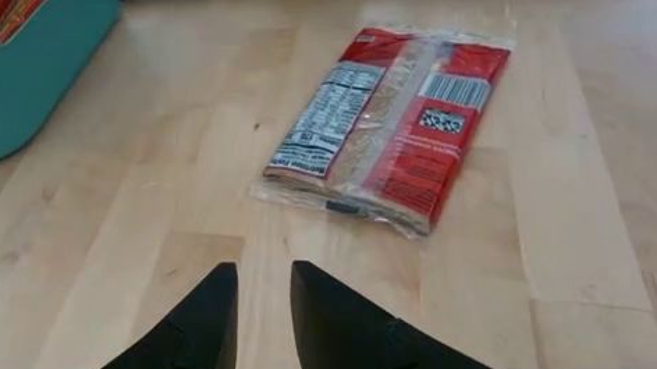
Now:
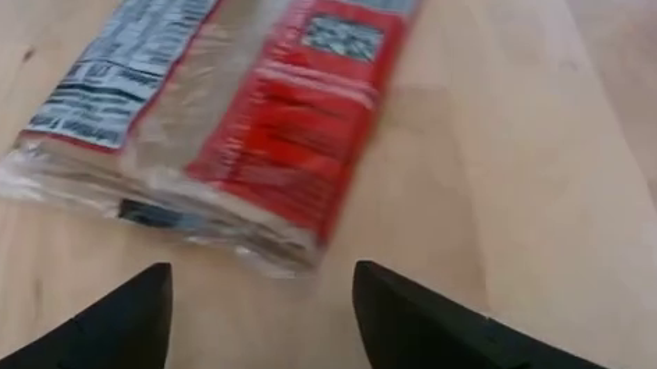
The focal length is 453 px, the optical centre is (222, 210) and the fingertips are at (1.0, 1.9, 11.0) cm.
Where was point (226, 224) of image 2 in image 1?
[382, 212]
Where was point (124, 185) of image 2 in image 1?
[327, 194]
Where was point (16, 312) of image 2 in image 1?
[276, 252]
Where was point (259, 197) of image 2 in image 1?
[399, 199]
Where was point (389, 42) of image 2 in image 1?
[469, 123]
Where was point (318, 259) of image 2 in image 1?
[430, 230]
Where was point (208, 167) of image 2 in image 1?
[372, 185]
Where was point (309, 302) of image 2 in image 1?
[426, 251]
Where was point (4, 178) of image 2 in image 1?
[260, 190]
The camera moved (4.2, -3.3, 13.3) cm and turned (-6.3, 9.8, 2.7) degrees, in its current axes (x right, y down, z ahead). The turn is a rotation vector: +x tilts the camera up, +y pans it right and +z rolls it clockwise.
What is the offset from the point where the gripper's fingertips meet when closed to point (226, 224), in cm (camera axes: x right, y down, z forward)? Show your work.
Match in image 1: (382, 212)
Lens distortion: small
Without the rotation = (382, 212) rotated by (6.3, -9.8, -2.7) degrees = (298, 157)
Parallax in x = 298 − 226 = 72 px
Pixels from centre = 298 − 222 = 76 px
Depth = (focal length × move right − pixels from centre × move ahead) / parallax = (453 × 4.2 − 76 × 13.3) / 72 = (1902.6 − 1010.8) / 72 = 891.8 / 72 = 12.4 cm
Right of the camera = (x − centre x) × depth / focal length = (226 − 222) × 12.4 / 453 = 0.1 cm
Down from the camera = (y − centre y) × depth / focal length = (224 − 210) × 12.4 / 453 = 0.4 cm
From the fingertips = (right, down, depth) − fingertips = (0.1, 0.4, 12.4) − (1.0, 1.9, 11.0) = (-0.9, -1.5, 1.4) cm
If I closed now, would that point be between the fingertips? no
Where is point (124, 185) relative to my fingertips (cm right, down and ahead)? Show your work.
Match in image 1: (327, 194)
Lens distortion: small
Without the rotation = (327, 194) rotated by (6.3, -9.8, -2.7) degrees = (246, 142)
Parallax in x = 246 − 124 = 122 px
Pixels from centre = 246 − 222 = 24 px
Depth = (focal length × move right − pixels from centre × move ahead) / parallax = (453 × 4.2 − 24 × 13.3) / 122 = (1902.6 − 319.2) / 122 = 1583.4 / 122 = 13.0 cm
Right of the camera = (x − centre x) × depth / focal length = (124 − 222) × 13.0 / 453 = -2.8 cm
Down from the camera = (y − centre y) × depth / focal length = (185 − 210) × 13.0 / 453 = -0.7 cm
From the fingertips = (right, down, depth) − fingertips = (-2.8, -0.7, 13.0) − (1.0, 1.9, 11.0) = (-3.8, -2.6, 2.0) cm
If I closed now, would that point be between the fingertips? no
